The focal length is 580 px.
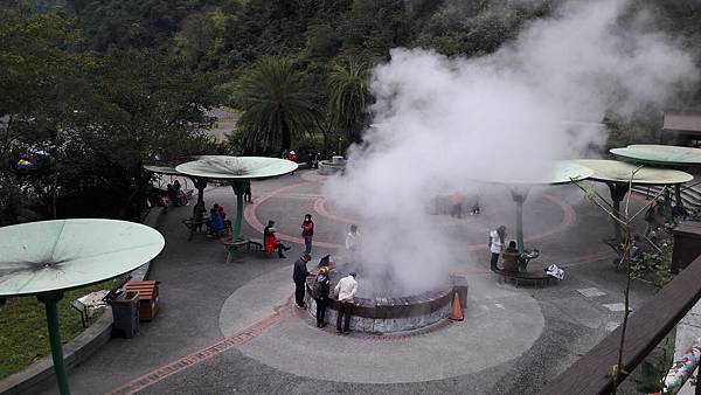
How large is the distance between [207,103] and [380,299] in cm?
1109

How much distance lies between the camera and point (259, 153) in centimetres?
3152

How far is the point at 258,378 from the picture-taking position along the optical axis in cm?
951

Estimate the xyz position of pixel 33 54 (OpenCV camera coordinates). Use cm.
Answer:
(-780, -352, 1425)

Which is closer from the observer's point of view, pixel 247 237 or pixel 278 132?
pixel 247 237

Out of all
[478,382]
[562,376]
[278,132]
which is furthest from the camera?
[278,132]

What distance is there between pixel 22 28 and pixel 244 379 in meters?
10.4

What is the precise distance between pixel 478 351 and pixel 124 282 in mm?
8168

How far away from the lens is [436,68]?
55.8 feet

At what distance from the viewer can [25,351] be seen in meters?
10.0

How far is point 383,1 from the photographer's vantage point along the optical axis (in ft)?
177

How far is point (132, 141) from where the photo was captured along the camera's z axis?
1720 centimetres

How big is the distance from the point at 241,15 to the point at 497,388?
68.6 m

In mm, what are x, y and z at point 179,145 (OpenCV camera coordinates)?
(-5329, -1619, 18047)

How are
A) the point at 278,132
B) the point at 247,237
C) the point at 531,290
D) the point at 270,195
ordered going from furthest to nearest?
the point at 278,132 > the point at 270,195 > the point at 247,237 > the point at 531,290

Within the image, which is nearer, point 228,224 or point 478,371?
point 478,371

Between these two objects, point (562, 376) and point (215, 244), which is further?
point (215, 244)

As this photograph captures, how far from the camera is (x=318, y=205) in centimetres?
2266

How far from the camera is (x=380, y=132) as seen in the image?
17.5 meters

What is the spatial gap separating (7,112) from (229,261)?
653 cm

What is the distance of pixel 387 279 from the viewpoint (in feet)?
42.8

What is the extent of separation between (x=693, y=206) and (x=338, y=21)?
45801mm

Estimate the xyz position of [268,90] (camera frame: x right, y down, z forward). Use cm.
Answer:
(-405, -526, 2850)
